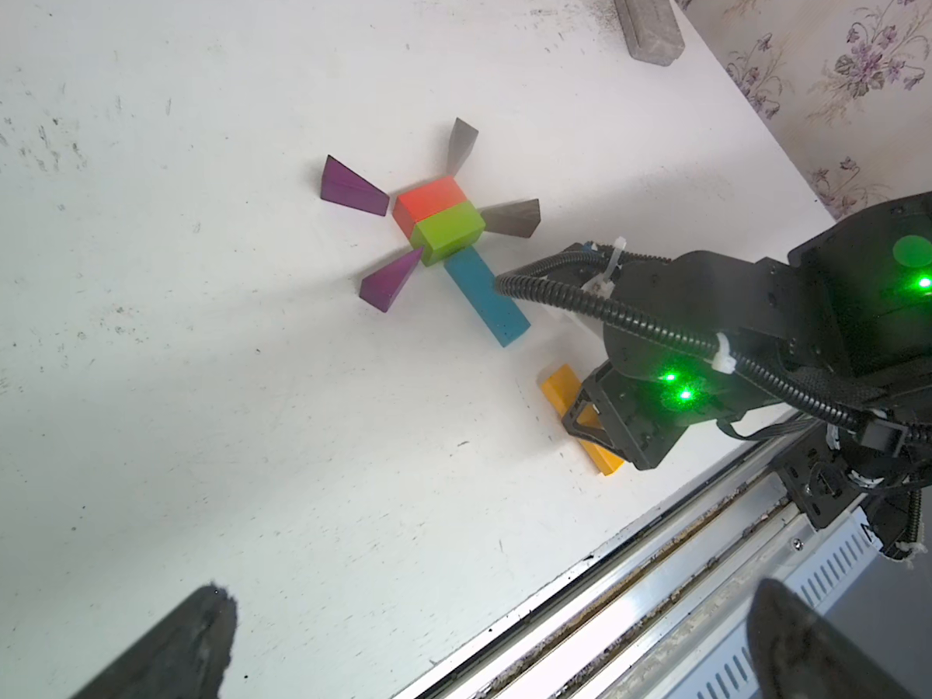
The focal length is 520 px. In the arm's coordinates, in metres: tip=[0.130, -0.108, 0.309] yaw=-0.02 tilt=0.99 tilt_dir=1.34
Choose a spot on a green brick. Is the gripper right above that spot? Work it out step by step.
Green brick: pixel (440, 234)
Where the gripper would land: (350, 610)
Error right in the image ≈ 0.041 m
Error up in the image ≈ 0.272 m
Image right, in the arm's axes = (cos(yaw), sin(yaw)) = (cos(-0.02), sin(-0.02)) = (1.000, -0.020)
Image up, in the arm's axes = (-sin(yaw), cos(yaw)) = (0.020, 1.000)
Move = error right · image right + error up · image up = 0.041 · (1.000, -0.020) + 0.272 · (0.020, 1.000) = (0.046, 0.271) m
Target = tip + move = (0.130, -0.108) + (0.046, 0.271) = (0.176, 0.163) m
Distance to move = √(0.046² + 0.271²) = 0.275 m
Lined up (within 0.02 m)? 0.275 ≥ 0.02, so no
